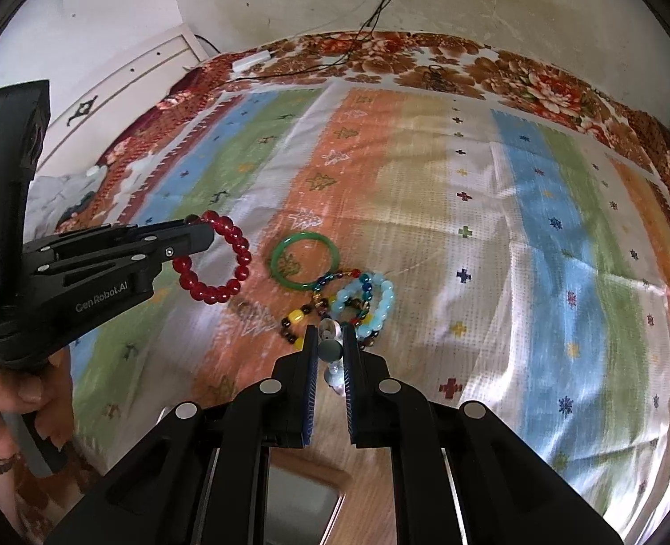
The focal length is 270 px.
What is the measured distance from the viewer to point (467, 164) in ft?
1.143

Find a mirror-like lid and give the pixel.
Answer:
[300,508]

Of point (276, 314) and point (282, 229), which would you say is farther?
point (282, 229)

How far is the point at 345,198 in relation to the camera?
0.340 meters

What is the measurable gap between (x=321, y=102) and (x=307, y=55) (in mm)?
386

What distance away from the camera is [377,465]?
0.178m

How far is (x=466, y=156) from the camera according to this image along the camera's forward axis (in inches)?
14.17

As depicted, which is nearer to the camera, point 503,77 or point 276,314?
point 276,314

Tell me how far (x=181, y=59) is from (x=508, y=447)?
1366 mm

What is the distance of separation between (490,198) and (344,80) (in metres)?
0.495

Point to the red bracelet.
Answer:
[216,259]

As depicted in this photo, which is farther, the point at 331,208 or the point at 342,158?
the point at 342,158

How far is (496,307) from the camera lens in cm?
23.3

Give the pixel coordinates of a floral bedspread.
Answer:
(536,81)

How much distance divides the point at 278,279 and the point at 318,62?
0.728 metres

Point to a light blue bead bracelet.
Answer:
(376, 302)

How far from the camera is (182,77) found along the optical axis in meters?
0.760

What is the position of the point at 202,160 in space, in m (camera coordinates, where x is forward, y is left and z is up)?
(0.443, 0.250, 0.211)

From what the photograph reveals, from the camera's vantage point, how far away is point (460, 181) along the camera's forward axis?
33.1 cm

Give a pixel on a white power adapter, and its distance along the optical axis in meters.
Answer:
[251, 61], 0.722 meters

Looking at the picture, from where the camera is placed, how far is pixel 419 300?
0.834 ft

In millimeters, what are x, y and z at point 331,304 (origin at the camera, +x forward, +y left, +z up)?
(259, 4, -30)

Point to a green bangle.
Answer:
[305,261]
